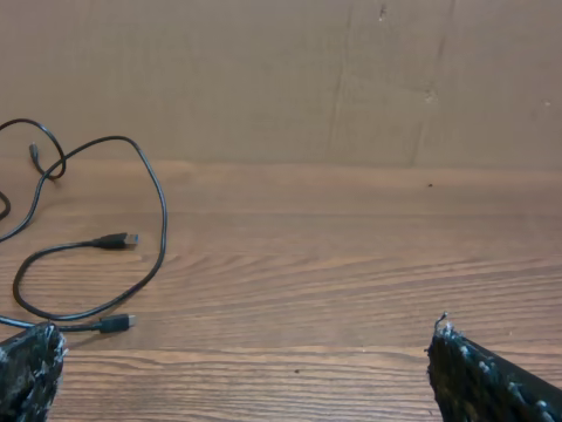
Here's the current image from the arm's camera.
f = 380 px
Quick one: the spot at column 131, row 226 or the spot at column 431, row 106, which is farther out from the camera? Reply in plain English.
That would be the spot at column 431, row 106.

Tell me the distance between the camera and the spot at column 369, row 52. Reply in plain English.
Somewhere near 56.6 cm.

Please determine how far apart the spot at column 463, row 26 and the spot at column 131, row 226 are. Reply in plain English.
Close to 53.7 cm.

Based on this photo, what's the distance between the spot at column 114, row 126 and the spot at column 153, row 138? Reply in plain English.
I get 6.3 cm.

